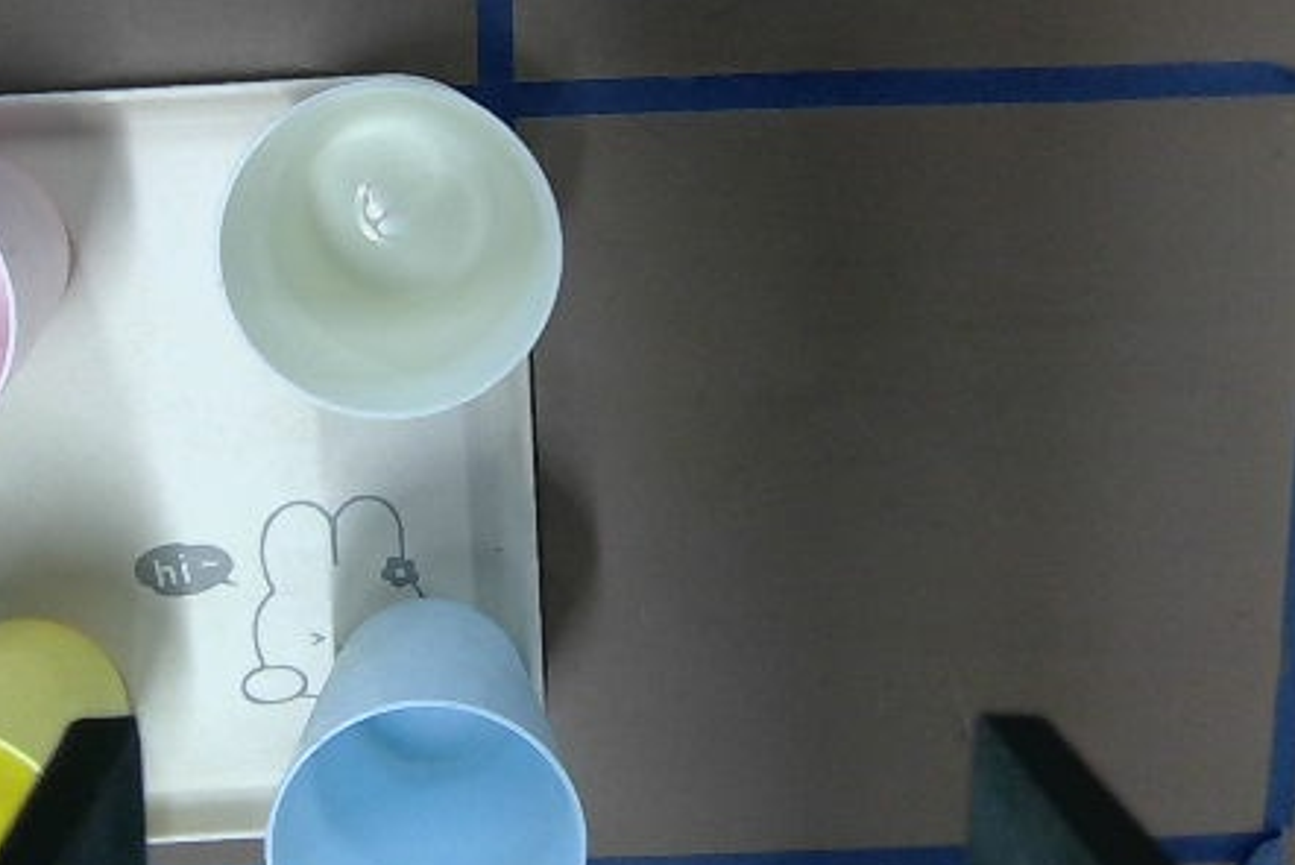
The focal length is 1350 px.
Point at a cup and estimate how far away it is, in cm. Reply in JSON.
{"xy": [429, 828], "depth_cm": 37.6}
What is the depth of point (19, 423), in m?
0.382
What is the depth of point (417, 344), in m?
0.361
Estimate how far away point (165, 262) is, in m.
0.376
